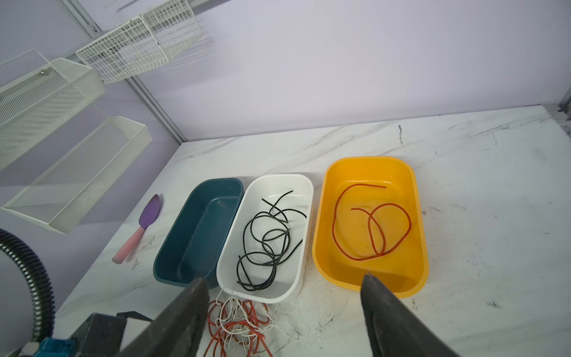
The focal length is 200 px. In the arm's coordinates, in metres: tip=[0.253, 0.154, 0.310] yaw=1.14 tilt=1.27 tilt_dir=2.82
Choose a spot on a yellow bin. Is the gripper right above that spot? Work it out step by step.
Yellow bin: pixel (369, 202)
Where the gripper would land: (348, 352)
Error right in the image ≈ 0.099 m
Error up in the image ≈ 0.221 m
Image right, in the arm's axes = (cos(yaw), sin(yaw)) = (cos(1.14), sin(1.14)) = (0.418, 0.909)
Image up, in the arm's axes = (-sin(yaw), cos(yaw)) = (-0.909, 0.418)
Move = error right × image right + error up × image up = 0.099 × (0.418, 0.909) + 0.221 × (-0.909, 0.418) = (-0.160, 0.182) m
New position = tip + move = (0.253, 0.154) + (-0.160, 0.182) = (0.093, 0.336) m
Length of the move = √((-0.160)² + 0.182²) = 0.242 m
Lined up (within 0.02 m)? 0.242 ≥ 0.02, so no
